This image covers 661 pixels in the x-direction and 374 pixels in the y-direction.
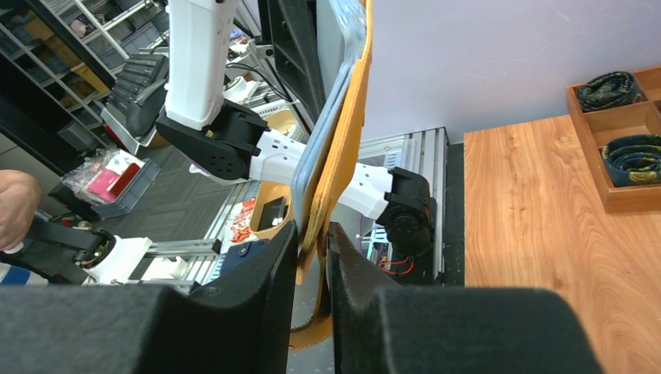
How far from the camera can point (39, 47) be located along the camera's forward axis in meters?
3.671

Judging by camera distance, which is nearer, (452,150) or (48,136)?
(452,150)

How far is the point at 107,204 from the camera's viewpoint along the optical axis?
3.135 meters

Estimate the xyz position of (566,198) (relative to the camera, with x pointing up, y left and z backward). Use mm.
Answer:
(-20, -366, -510)

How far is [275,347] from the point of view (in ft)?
0.280

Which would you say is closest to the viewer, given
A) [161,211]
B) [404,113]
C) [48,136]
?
[404,113]

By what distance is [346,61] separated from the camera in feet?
0.400

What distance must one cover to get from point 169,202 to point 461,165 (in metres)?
2.783

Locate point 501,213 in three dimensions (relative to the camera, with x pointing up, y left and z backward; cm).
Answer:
(-4.6, -28.3, -54.2)

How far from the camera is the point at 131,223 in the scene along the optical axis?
2959mm

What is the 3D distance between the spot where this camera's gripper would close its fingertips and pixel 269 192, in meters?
0.687

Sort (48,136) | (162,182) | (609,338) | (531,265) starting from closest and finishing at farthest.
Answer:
(609,338) → (531,265) → (162,182) → (48,136)

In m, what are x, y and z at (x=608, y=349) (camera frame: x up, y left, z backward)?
(-0.182, -0.311, -0.368)

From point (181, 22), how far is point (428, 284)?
46.6 centimetres

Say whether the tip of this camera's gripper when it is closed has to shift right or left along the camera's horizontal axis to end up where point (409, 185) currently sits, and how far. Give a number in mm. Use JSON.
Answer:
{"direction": "right", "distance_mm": 122}

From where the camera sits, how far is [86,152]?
3.999 metres

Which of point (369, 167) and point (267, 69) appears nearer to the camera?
point (369, 167)

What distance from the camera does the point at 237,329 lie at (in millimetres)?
51

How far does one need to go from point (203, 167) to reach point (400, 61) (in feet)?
1.427

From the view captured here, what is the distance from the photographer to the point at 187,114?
0.414 metres

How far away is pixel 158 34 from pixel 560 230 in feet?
14.764

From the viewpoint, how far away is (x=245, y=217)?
81.6cm

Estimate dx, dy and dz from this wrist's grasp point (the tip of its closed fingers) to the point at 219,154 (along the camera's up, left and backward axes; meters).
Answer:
(0.059, 0.133, -0.281)

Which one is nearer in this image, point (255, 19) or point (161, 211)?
point (255, 19)

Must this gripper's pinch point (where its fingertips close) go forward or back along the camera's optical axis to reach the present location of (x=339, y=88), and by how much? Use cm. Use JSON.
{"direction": "back", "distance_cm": 3.3}

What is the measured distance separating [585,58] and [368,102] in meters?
0.398

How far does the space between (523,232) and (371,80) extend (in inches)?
16.16
